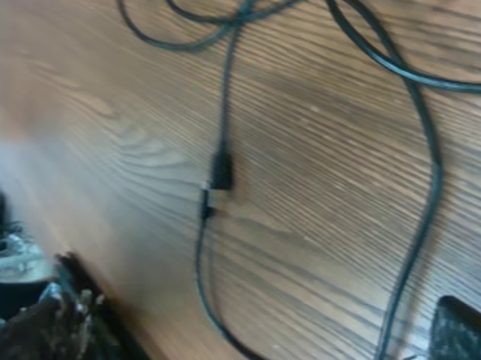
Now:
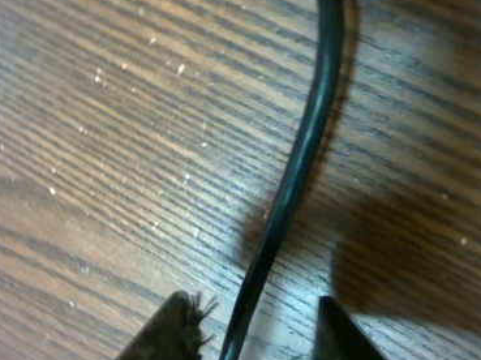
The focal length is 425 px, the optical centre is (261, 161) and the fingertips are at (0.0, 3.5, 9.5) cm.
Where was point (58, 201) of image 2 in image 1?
[308, 244]
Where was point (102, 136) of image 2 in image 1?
[336, 212]
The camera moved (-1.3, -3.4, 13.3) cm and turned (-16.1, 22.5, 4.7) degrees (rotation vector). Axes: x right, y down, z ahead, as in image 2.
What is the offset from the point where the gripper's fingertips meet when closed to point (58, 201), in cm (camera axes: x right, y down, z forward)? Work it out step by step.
In image 1: (308, 244)
Lens distortion: small
Corrected for the turn = (308, 244) rotated by (16.1, -22.5, -4.7) degrees = (139, 126)
Shift in x = 139 - 58 = 81 px
Pixels from centre = 139 - 261 = -122 px
Depth = (focal length * move right - pixels from centre * move ahead) / shift = (425 * (-1.3) - (-122) * 13.3) / 81 = (-552.5 - (-1622.6)) / 81 = 1070.1 / 81 = 13.2 cm
Right of the camera = (x - centre x) * depth / focal length = (58 - 261) * 13.2 / 425 = -6.3 cm
Down from the camera = (y - centre y) * depth / focal length = (201 - 161) * 13.2 / 425 = 1.2 cm
Offset = (right, down, depth) - fingertips = (-6.3, 1.2, 13.2) - (0.0, 3.5, 9.5) = (-6.3, -2.3, 3.7) cm
Is that point where the fingertips would close? no
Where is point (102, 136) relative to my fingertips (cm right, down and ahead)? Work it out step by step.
In image 1: (336, 212)
Lens distortion: small
Corrected for the turn = (336, 212) rotated by (16.1, -22.5, -4.7) degrees = (165, 91)
Shift in x = 165 - 102 = 63 px
Pixels from centre = 165 - 261 = -96 px
Depth = (focal length * move right - pixels from centre * move ahead) / shift = (425 * (-1.3) - (-96) * 13.3) / 63 = (-552.5 - (-1276.8)) / 63 = 724.3 / 63 = 11.5 cm
Right of the camera = (x - centre x) * depth / focal length = (102 - 261) * 11.5 / 425 = -4.3 cm
Down from the camera = (y - centre y) * depth / focal length = (136 - 161) * 11.5 / 425 = -0.7 cm
Offset = (right, down, depth) - fingertips = (-4.3, -0.7, 11.5) - (0.0, 3.5, 9.5) = (-4.3, -4.2, 2.0) cm
Is that point where the fingertips would close? no
